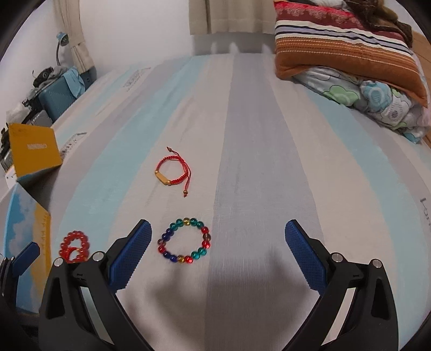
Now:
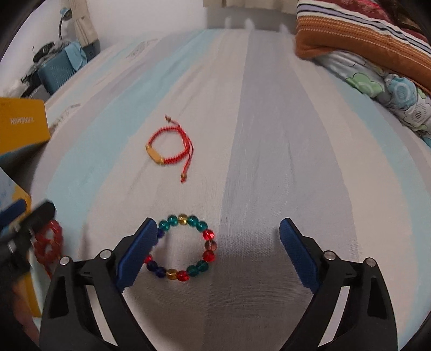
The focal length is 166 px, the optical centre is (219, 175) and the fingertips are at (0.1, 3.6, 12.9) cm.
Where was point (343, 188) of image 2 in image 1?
[307, 190]
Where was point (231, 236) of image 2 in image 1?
[221, 229]
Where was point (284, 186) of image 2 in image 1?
[257, 193]
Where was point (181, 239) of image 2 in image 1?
[186, 235]
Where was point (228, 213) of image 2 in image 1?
[218, 215]
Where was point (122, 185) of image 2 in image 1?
[139, 201]
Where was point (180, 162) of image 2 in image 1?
[182, 182]
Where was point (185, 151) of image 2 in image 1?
[185, 174]
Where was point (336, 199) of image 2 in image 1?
[300, 199]
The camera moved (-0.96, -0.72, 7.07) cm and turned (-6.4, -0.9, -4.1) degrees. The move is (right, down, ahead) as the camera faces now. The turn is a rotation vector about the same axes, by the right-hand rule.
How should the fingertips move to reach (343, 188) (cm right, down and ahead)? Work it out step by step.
In image 1: (307, 190)
Lens distortion: too large to triangulate
Depth by eye ~ 16.1 cm
Right of the camera ~ 15.1 cm
Down from the camera ~ 1.5 cm
From the fingertips = (right, down, depth) - fingertips = (15.1, 1.5, 16.1) - (0.1, 3.6, 12.9) = (15.0, -2.1, 3.2) cm
Between the fingers? no
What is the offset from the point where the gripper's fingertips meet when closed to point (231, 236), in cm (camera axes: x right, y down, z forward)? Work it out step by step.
In image 1: (221, 229)
Lens distortion: small
With the camera's turn undone = (221, 229) rotated by (6.4, 0.9, 4.1) degrees = (220, 209)
Shift in y = 209 - 236 = -27 px
Pixels from centre = 209 - 175 = 34 px
Depth = (focal length * move down - pixels from centre * move ahead) / shift = (166 * (-0.72) - 34 * 7.07) / (-27) = (-119.52 - 240.38) / (-27) = -359.9 / (-27) = 13.3 cm
Right of the camera = (x - centre x) * depth / focal length = (231 - 219) * 13.3 / 166 = 1.0 cm
Down from the camera = (y - centre y) * depth / focal length = (236 - 175) * 13.3 / 166 = 4.9 cm
From the fingertips = (right, down, depth) - fingertips = (1.0, 4.9, 13.3) - (0.1, 3.6, 12.9) = (0.9, 1.3, 0.4) cm
Between the fingers? maybe
